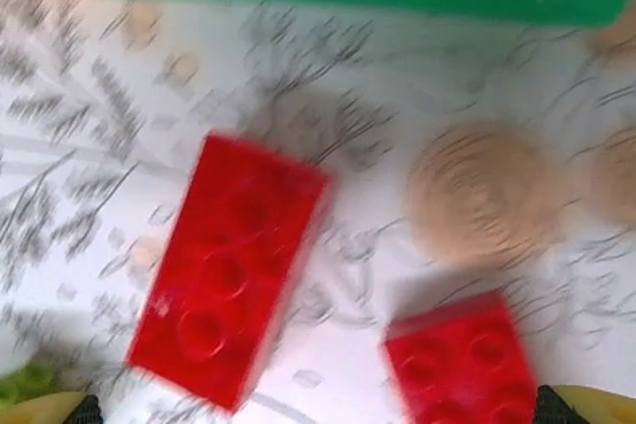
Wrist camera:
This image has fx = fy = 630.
If the image were flipped top-to-bottom, would the lime green brick at column 33, row 381 lie to the right or left of the red lego at column 243, row 236? Answer: Left
After mirroring the image top-to-bottom, which would appear higher, the red lego at column 243, row 236 or the lime green brick at column 33, row 381? Answer: The lime green brick
Cutting the print down the middle and keeping only the left piece, would you still have most of the lime green brick at column 33, row 381? Answer: Yes
If your eyes travel down the frame, which of the red lego at column 243, row 236 or the lime green brick at column 33, row 381 is the final one they meet? Answer: The lime green brick
